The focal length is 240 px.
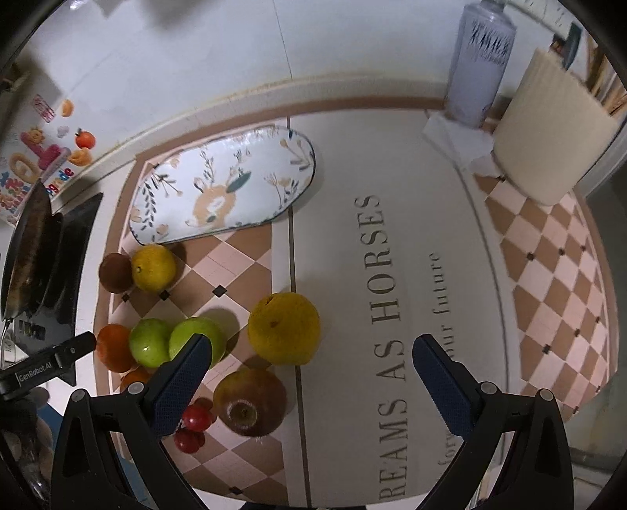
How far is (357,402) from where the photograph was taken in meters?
0.203

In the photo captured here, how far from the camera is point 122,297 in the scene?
27.1cm

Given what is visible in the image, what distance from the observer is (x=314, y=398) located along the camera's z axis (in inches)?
8.22

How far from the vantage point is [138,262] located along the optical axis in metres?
0.215

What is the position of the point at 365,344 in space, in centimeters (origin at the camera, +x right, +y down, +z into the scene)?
(4.9, 7.4, 22.0)

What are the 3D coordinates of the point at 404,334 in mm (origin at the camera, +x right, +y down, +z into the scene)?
(88, 66, 217)

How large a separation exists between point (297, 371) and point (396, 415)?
0.107m

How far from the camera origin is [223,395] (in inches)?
6.62

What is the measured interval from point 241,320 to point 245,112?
0.339m

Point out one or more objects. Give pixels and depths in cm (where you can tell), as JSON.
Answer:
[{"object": "utensil holder", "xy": [549, 137]}, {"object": "yellow citrus", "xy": [284, 328], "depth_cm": 17.5}, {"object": "whole empty plate", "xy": [223, 190], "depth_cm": 29.1}]

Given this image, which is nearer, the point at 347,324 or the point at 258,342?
the point at 258,342

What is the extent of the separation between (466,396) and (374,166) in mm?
281

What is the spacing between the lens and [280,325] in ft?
0.576

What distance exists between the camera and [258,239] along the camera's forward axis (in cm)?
26.9

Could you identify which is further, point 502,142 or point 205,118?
point 205,118

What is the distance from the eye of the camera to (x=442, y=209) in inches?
10.00

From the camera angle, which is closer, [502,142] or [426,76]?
[502,142]

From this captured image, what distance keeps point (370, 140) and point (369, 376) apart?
29.5 centimetres
